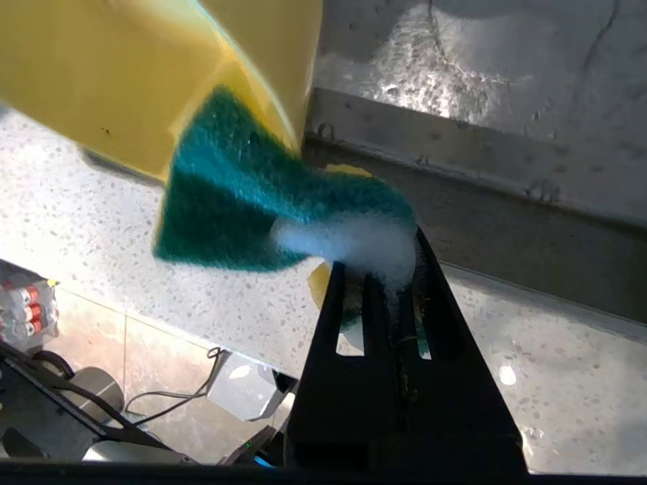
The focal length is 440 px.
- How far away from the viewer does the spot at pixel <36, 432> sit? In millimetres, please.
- Somewhere near 404 millimetres.
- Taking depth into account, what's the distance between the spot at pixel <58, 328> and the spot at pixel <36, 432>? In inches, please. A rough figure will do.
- ~55 inches
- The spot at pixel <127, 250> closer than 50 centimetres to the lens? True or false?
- true
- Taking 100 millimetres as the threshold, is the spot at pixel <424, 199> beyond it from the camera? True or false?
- true
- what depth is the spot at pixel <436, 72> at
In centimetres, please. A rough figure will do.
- 38 centimetres from the camera.
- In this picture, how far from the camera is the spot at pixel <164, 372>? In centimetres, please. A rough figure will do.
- About 151 centimetres.
